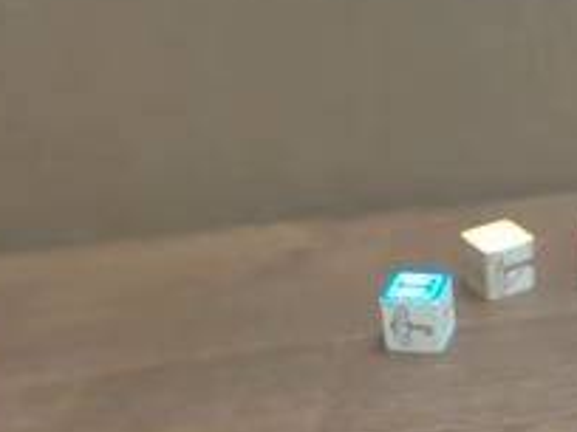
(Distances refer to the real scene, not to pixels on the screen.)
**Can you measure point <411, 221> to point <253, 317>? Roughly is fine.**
14 centimetres

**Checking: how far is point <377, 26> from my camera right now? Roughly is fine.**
60 centimetres

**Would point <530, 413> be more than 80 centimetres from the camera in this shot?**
no

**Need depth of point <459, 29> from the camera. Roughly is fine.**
59 centimetres

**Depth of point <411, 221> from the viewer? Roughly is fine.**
60 centimetres

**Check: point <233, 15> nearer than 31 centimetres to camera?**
no

